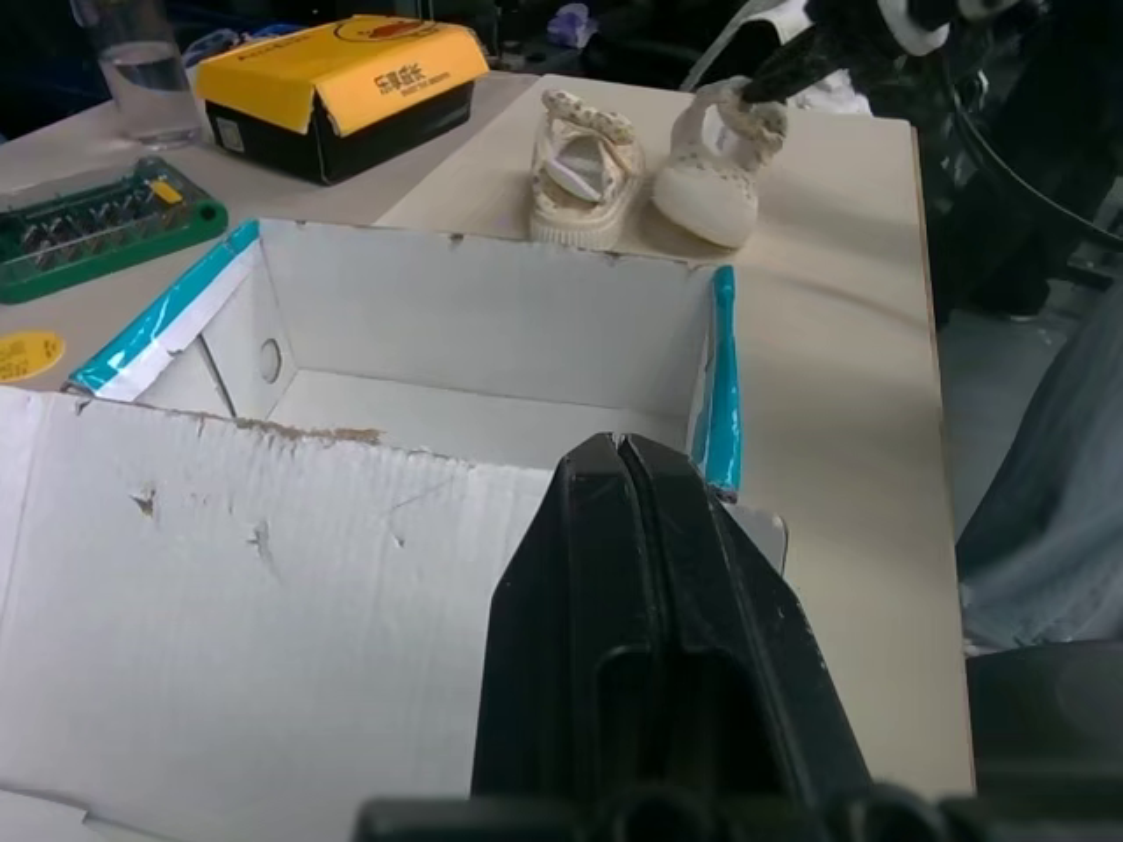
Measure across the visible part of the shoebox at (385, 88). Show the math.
Real span ≈ 23.8 cm
Edge pixels: (213, 133), (484, 63)
Span in the image = √((484 − 213)² + (133 − 63)²) = 280 px
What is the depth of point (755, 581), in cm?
6.5
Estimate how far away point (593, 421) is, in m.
0.330
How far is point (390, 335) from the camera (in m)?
0.329
